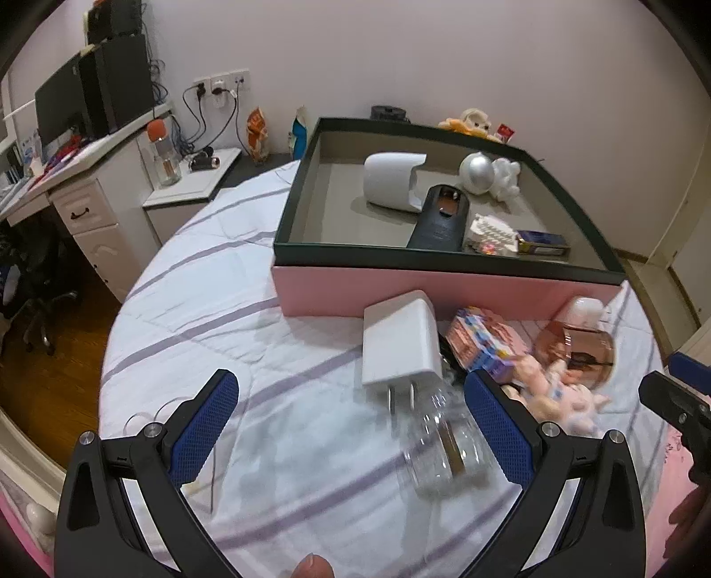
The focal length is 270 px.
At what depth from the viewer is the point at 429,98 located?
2.783 ft

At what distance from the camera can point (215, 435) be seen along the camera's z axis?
0.081m

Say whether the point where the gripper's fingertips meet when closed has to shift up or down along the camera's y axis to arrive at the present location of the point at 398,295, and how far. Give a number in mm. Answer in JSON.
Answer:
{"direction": "up", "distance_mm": 33}

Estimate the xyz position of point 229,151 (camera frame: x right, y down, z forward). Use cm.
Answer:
(-49.4, -58.5, 95.6)

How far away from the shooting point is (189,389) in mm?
134

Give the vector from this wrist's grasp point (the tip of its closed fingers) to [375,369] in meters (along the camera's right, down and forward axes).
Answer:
(0.014, 0.004, 0.004)

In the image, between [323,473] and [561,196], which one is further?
[561,196]

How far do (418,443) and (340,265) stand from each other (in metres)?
0.104

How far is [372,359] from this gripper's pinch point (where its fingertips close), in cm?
1.5

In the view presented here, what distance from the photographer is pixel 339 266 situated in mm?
141

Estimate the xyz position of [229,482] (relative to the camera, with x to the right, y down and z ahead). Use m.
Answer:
(-0.061, 0.097, 0.105)

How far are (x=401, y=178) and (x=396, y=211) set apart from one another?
0.122 feet

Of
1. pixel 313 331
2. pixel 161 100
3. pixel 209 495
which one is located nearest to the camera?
pixel 209 495

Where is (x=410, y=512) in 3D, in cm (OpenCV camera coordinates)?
(3.1, 10.9, 10.1)

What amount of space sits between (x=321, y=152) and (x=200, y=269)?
0.203 meters

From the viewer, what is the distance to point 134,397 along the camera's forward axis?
4.86 inches

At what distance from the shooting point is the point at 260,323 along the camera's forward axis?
16.7 cm

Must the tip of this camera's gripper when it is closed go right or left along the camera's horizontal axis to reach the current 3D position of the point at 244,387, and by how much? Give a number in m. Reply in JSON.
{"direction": "left", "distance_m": 0.058}

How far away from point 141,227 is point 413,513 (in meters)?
1.078

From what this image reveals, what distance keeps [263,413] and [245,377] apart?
2.4cm

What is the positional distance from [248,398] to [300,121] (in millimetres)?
948

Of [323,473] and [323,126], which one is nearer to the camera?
[323,473]

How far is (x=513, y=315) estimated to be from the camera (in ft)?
0.569

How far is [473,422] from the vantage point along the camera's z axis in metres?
0.133

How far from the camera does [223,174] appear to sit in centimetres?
85.3

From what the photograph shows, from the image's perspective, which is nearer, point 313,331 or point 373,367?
point 373,367

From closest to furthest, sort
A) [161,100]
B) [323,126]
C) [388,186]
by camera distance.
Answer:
[388,186]
[323,126]
[161,100]
